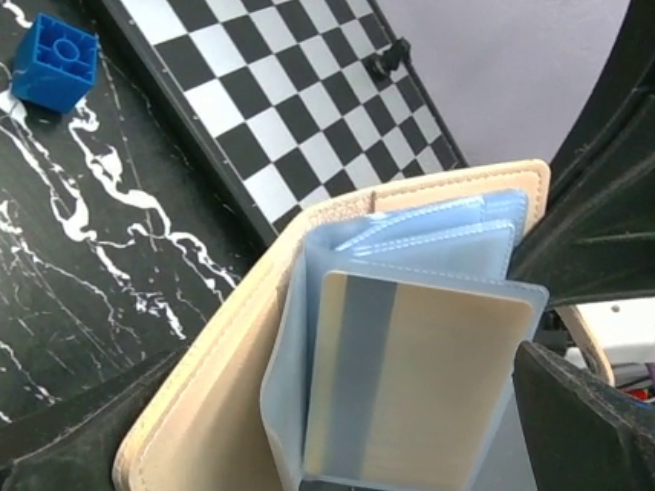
Operator: How far does the surface at (x=560, y=387) lie from the point of view of this shot? Tell me briefly.
Robot: The depth of the surface at (x=560, y=387) is 11.4 centimeters.
Operator: what depth is the surface at (x=135, y=248) at
Tell me briefly.
Robot: Relative to the camera, the surface at (x=135, y=248) sits at a depth of 38.1 centimeters.
Operator: Is it the case that the surface at (x=593, y=193) lies farther from the camera than the surface at (x=91, y=120)?
Robot: No
